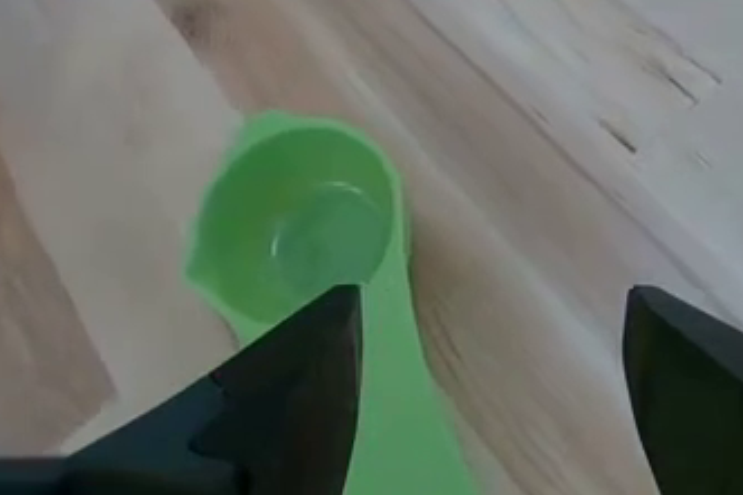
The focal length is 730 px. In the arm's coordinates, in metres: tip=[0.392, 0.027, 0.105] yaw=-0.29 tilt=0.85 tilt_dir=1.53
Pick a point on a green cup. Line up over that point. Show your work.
Green cup: pixel (301, 231)
Where the gripper would land: (574, 432)
Offset right in the picture ≈ -0.084 m
Offset up in the picture ≈ 0.067 m
Picture right, in the arm's axes = (cos(yaw), sin(yaw)) = (cos(-0.29), sin(-0.29)) = (0.958, -0.286)
Picture up, in the arm's axes = (-sin(yaw), cos(yaw)) = (0.286, 0.958)
Move = offset right × picture right + offset up × picture up = -0.084 × (0.958, -0.286) + 0.067 × (0.286, 0.958) = (-0.061, 0.088) m
New position = tip + move = (0.392, 0.027) + (-0.061, 0.088) = (0.331, 0.115) m
Distance to move = √((-0.061)² + 0.088²) = 0.107 m
Lined up before the move (within 0.02 m)? 0.107 ≥ 0.02, so no
